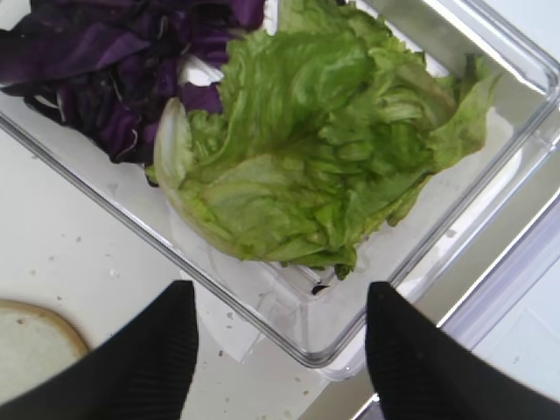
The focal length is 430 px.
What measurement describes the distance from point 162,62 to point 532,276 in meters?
0.194

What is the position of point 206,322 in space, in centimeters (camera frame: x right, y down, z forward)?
(-3.8, 6.2, 21.1)

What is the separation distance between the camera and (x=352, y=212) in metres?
0.175

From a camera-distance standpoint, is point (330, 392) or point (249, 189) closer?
point (249, 189)

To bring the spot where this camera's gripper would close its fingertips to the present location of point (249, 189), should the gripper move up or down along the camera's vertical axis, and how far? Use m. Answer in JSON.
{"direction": "up", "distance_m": 0.036}

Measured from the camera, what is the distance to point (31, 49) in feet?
0.547

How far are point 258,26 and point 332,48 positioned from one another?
0.044m

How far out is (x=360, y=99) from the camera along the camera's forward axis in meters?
0.160

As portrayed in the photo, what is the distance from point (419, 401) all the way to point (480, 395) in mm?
14

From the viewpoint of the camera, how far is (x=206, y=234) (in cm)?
17.8

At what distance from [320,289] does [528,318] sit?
100mm

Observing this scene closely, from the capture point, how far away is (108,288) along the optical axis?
211 mm

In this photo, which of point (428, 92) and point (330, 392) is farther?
point (330, 392)

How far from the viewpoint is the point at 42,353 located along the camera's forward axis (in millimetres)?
203

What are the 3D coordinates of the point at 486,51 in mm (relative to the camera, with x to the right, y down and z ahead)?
(74, -53, 156)

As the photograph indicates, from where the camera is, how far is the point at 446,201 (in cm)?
19.8

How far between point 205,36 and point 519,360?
209 millimetres

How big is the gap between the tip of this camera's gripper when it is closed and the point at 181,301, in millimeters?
30

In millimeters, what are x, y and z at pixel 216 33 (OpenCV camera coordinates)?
(-28, -70, 184)

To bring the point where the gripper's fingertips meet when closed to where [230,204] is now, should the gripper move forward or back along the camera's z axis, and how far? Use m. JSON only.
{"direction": "forward", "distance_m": 0.062}

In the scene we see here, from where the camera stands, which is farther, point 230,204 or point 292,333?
point 292,333

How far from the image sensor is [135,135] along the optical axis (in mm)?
184

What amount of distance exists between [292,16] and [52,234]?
15.2 centimetres

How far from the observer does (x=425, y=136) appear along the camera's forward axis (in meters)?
0.167

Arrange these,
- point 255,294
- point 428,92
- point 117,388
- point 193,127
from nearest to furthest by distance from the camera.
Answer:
point 117,388
point 428,92
point 193,127
point 255,294

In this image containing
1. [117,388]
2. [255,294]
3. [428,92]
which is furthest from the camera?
[255,294]

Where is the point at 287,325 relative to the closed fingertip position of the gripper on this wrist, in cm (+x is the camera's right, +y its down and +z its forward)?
(0.3, 3.0, 9.0)
